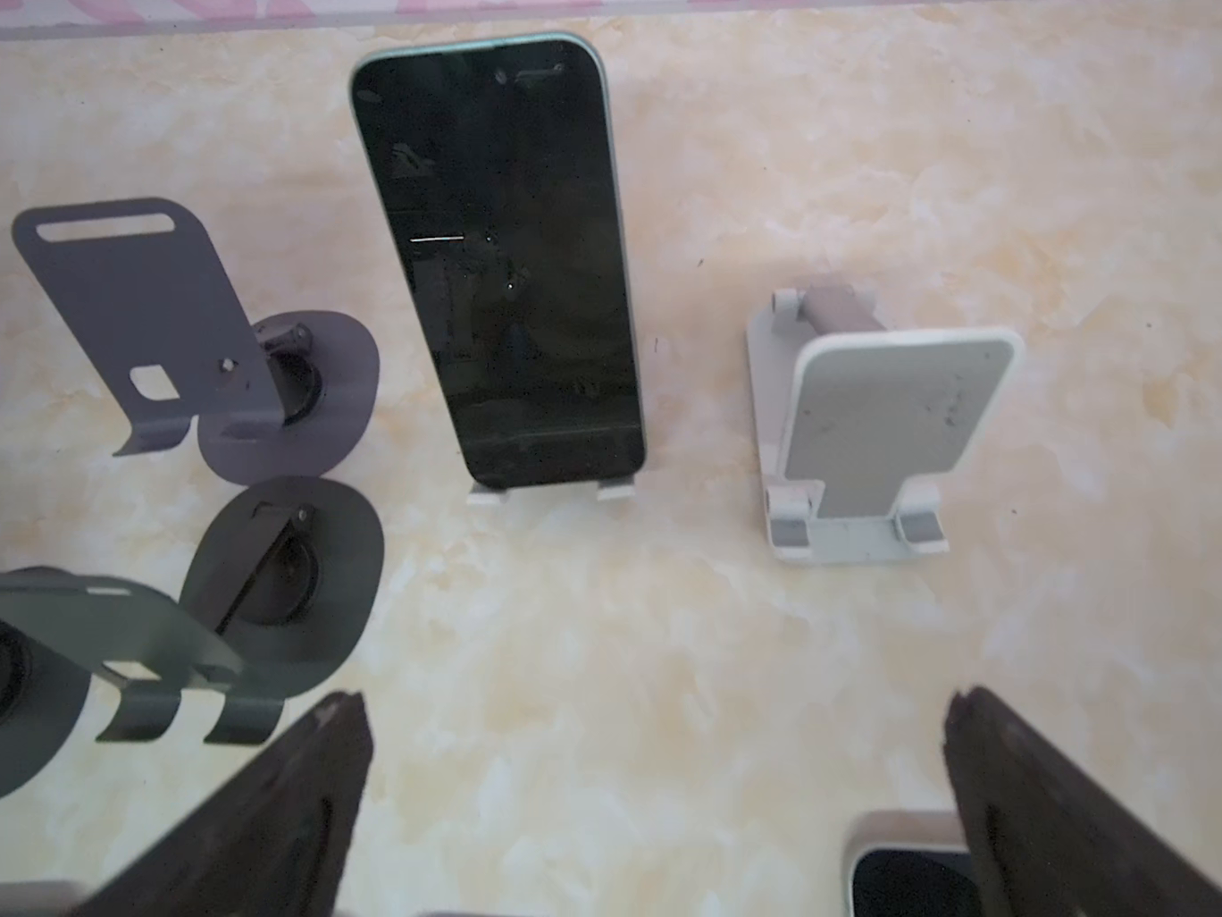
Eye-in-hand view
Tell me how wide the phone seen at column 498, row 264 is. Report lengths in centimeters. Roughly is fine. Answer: approximately 7 centimeters
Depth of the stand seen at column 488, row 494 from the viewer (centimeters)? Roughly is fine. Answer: approximately 24 centimeters
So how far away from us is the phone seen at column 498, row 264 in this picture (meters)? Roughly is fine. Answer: approximately 0.19 meters
